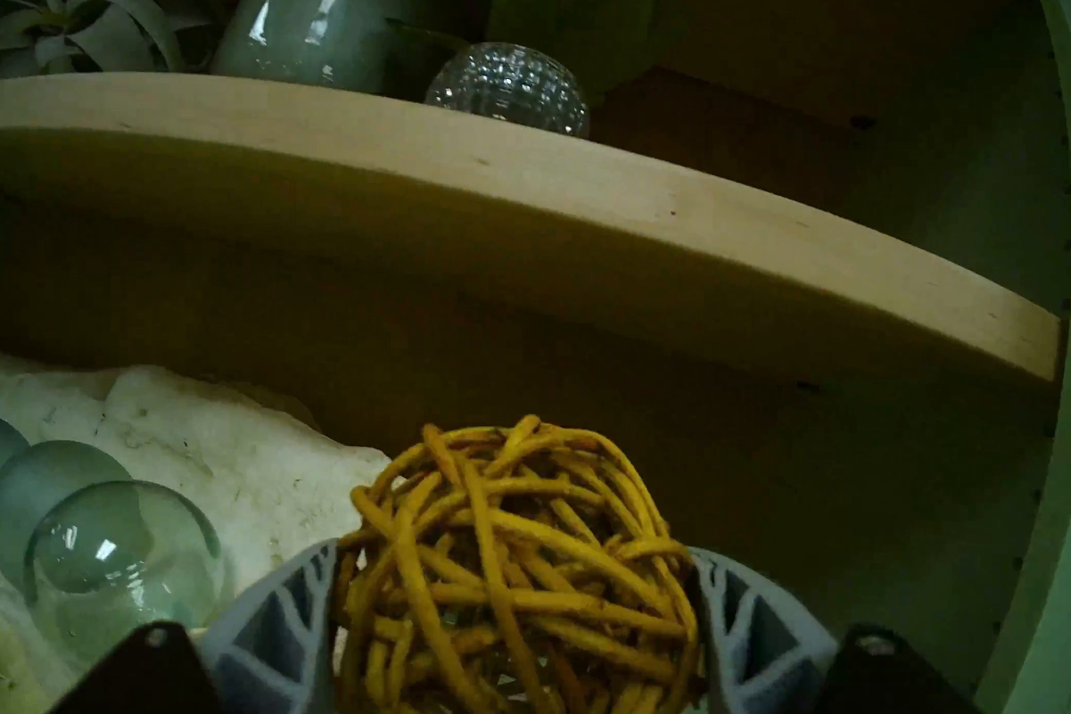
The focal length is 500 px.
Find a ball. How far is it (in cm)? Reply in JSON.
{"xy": [514, 611], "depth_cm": 8.2}
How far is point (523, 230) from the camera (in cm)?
20.2
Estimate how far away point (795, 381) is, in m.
0.41
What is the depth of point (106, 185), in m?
0.30
